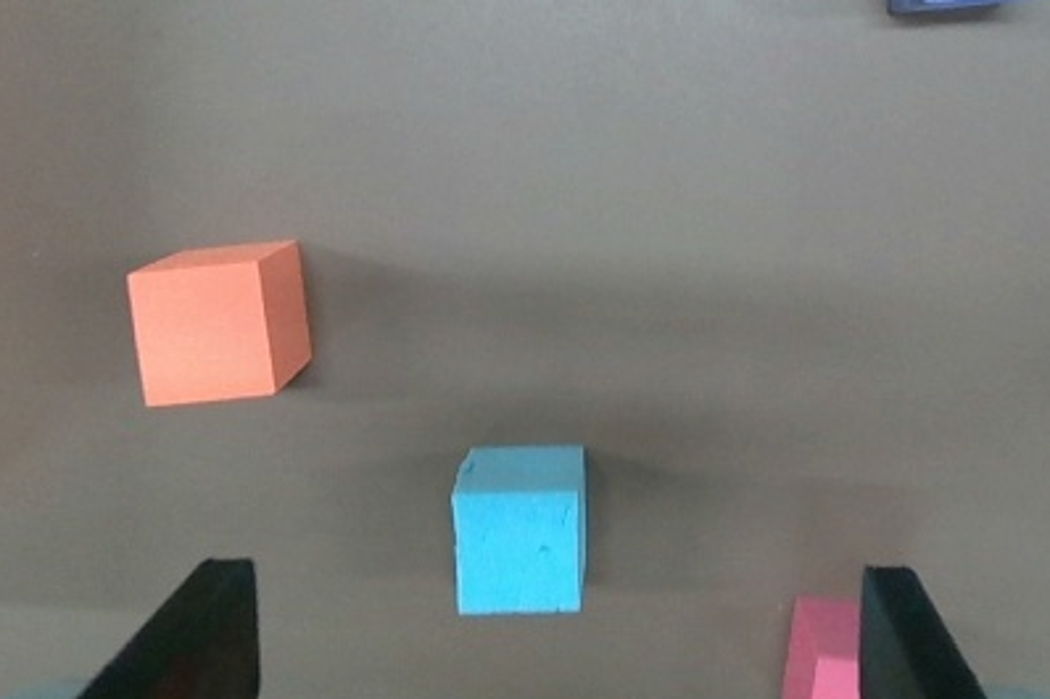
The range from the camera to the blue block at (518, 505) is 470 mm.
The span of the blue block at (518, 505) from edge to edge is 60 mm.
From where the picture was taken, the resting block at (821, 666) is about 485 mm away.
